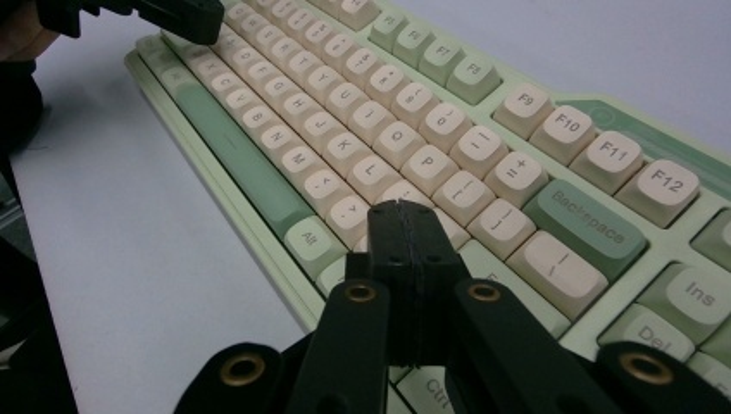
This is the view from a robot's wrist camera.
Operator: Which has the lower depth value, point [269, 311] or point [126, 188]? Reply in plain English.
Robot: That's point [269, 311].
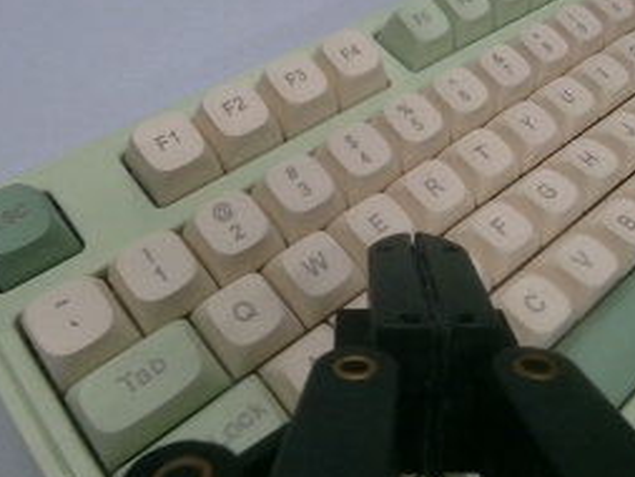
Operator: Which has the lower depth value, point [623, 144] or point [38, 262]? Reply in plain English.
Robot: That's point [38, 262].
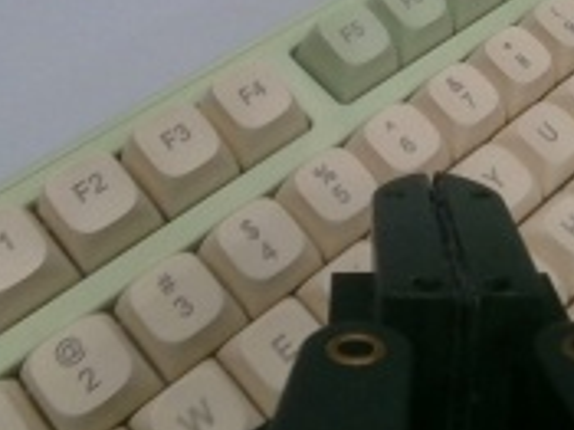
Operator: Which has the lower depth value, point [411, 316] or point [96, 241]? Reply in plain English.
Robot: That's point [411, 316].
